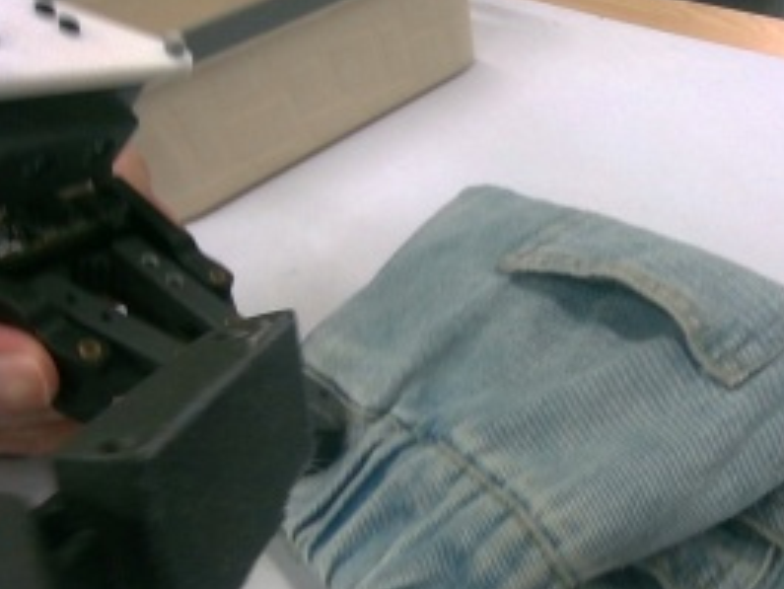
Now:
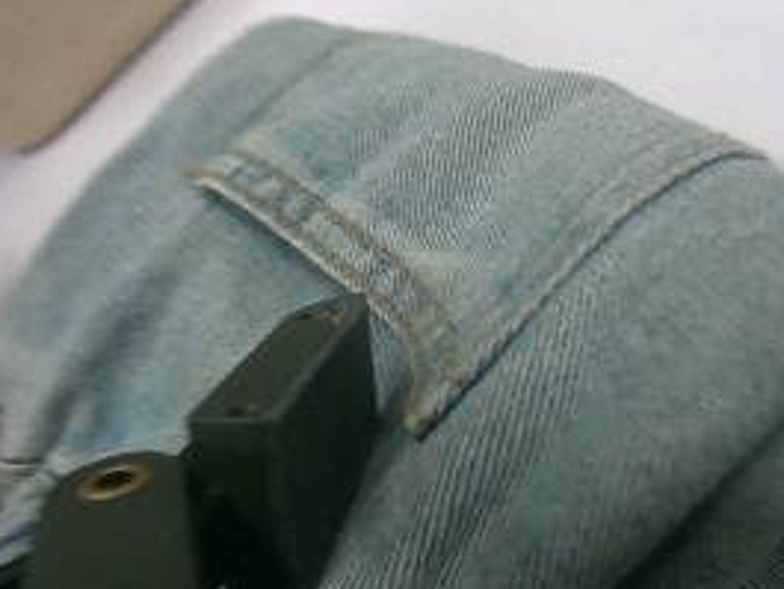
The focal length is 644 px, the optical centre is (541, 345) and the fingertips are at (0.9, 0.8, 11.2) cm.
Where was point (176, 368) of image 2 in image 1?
[491, 366]
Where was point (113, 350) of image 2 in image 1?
[443, 354]
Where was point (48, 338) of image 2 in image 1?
[383, 342]
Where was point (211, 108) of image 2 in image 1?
[494, 229]
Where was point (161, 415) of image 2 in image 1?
[473, 393]
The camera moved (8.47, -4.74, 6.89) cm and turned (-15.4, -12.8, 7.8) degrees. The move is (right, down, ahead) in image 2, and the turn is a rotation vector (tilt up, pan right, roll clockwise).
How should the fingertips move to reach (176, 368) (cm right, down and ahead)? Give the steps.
Same point in image 1: (491, 366)
Lens distortion: small
Corrected for the turn = (491, 366) rotated by (15.4, 12.8, -7.8) degrees = (628, 186)
Disparity in x = 628 - 176 = 452 px
Pixels from centre = 628 - 541 = 87 px
Depth = (focal length * move right - pixels from centre * move ahead) / disparity = (644 * 8.47 - 87 * 6.89) / 452 = (5454.68 - 599.43) / 452 = 4855.25 / 452 = 10.7 cm
Right of the camera = (x - centre x) * depth / focal length = (176 - 541) * 10.7 / 644 = -6.1 cm
Down from the camera = (y - centre y) * depth / focal length = (368 - 345) * 10.7 / 644 = 0.4 cm
From the fingertips = (right, down, depth) - fingertips = (-6.1, 0.4, 10.7) - (0.9, 0.8, 11.2) = (-7.0, -0.4, -0.5) cm
If I closed now, would that point be between the fingertips? no
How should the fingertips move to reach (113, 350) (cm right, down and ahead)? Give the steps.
Same point in image 1: (443, 354)
Lens distortion: small
Corrected for the turn = (443, 354) rotated by (15.4, 12.8, -7.8) degrees = (577, 182)
Disparity in x = 577 - 113 = 464 px
Pixels from centre = 577 - 541 = 36 px
Depth = (focal length * move right - pixels from centre * move ahead) / disparity = (644 * 8.47 - 36 * 6.89) / 464 = (5454.68 - 248.04) / 464 = 5206.64 / 464 = 11.2 cm
Right of the camera = (x - centre x) * depth / focal length = (113 - 541) * 11.2 / 644 = -7.4 cm
Down from the camera = (y - centre y) * depth / focal length = (350 - 345) * 11.2 / 644 = 0.1 cm
From the fingertips = (right, down, depth) - fingertips = (-7.4, 0.1, 11.2) - (0.9, 0.8, 11.2) = (-8.3, -0.7, 0.0) cm
If I closed now, would that point be between the fingertips? no
